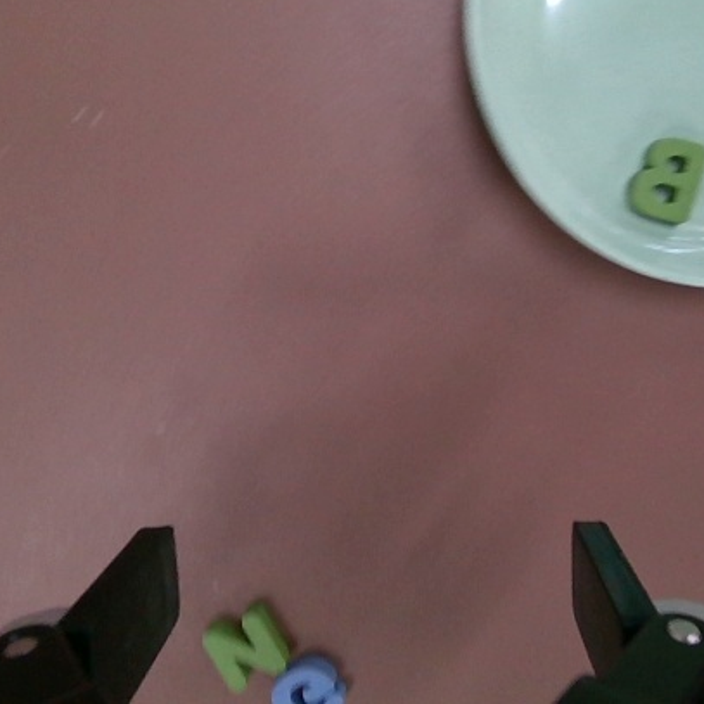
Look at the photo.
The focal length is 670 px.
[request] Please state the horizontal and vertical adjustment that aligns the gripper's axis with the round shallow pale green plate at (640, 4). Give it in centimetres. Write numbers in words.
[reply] Ten centimetres to the right / sixteen centimetres up
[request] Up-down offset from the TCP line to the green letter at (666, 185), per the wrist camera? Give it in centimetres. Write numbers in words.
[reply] Nine centimetres up
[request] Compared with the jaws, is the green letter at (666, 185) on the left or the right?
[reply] Right
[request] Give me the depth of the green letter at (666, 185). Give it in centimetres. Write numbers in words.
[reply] Twenty-six centimetres
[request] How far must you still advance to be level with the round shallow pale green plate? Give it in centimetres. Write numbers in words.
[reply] Eleven centimetres
